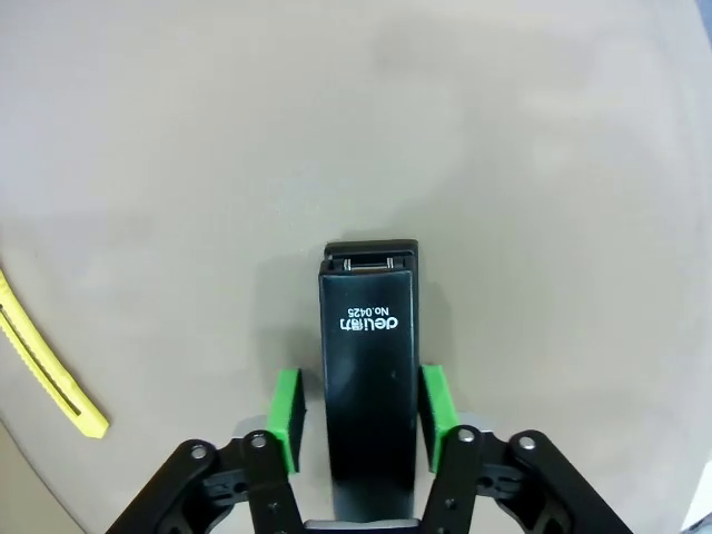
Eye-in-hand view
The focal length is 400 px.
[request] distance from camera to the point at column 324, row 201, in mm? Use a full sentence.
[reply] The distance from the camera to the point at column 324, row 201 is 137 millimeters.
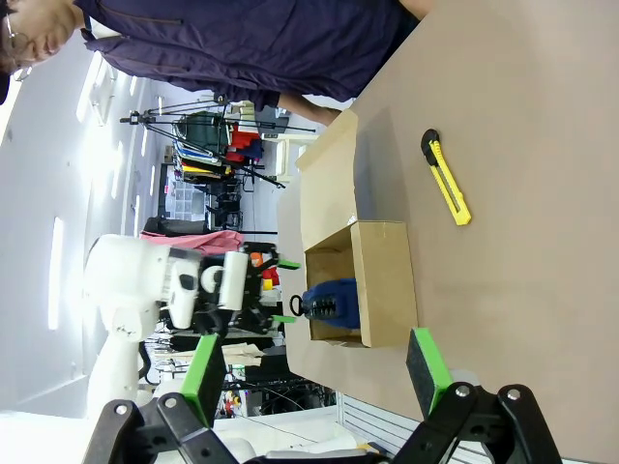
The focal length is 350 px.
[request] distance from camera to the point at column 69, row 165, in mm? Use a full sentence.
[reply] The distance from the camera to the point at column 69, row 165 is 3232 millimeters.
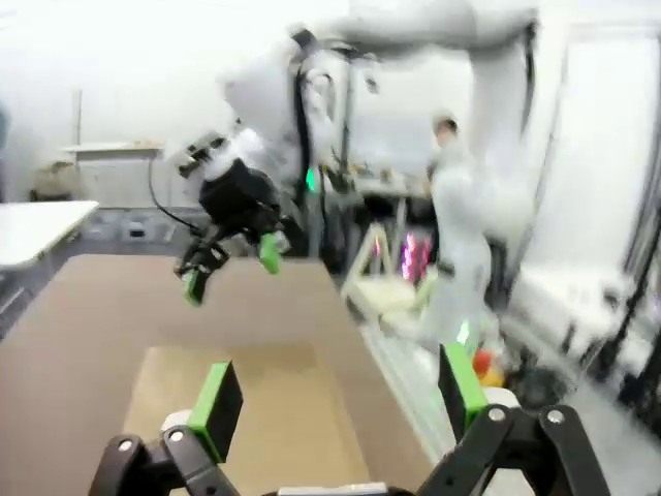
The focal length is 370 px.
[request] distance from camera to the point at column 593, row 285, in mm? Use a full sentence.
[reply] The distance from the camera to the point at column 593, row 285 is 1033 millimeters.
